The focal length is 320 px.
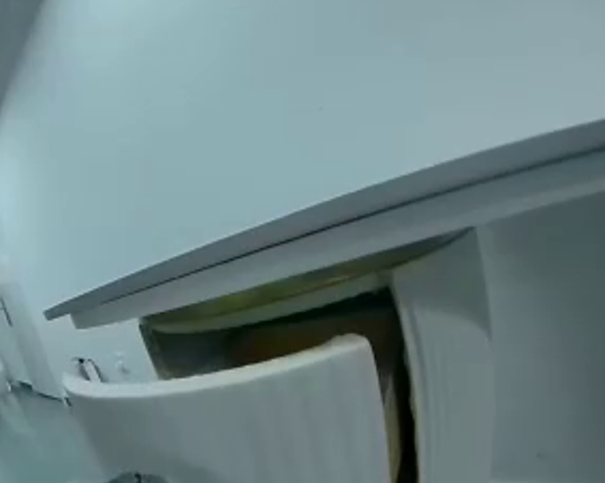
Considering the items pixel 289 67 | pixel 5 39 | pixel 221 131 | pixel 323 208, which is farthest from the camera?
pixel 5 39

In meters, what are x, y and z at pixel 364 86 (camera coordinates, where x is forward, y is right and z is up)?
(0.680, 0.134, 0.301)

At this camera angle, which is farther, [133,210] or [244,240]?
[133,210]

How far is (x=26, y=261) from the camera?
5.391ft

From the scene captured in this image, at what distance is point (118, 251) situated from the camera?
1137 mm

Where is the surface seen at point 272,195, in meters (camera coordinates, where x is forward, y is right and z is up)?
(0.811, -0.068, 0.110)

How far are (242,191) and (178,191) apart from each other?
23.4 centimetres

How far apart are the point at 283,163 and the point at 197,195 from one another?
282mm

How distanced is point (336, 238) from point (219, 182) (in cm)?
78.4

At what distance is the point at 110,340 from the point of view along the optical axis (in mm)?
1304

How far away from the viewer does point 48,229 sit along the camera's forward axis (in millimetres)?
1401

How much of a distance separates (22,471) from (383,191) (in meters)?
2.08

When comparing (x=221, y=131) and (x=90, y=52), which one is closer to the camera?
(x=221, y=131)

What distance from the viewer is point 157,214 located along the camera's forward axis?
1001 mm

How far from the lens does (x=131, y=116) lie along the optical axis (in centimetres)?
96.8

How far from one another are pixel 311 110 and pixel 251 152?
0.18 metres

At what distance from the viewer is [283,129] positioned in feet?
2.53

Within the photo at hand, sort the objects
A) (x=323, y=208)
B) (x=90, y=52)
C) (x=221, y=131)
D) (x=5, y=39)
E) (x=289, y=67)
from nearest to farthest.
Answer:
(x=323, y=208)
(x=289, y=67)
(x=221, y=131)
(x=90, y=52)
(x=5, y=39)

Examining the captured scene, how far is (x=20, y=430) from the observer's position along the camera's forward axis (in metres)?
1.45

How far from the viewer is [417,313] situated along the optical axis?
9.22 inches

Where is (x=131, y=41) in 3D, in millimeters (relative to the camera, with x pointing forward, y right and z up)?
(909, -470, 676)

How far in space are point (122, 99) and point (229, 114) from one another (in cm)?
45.3
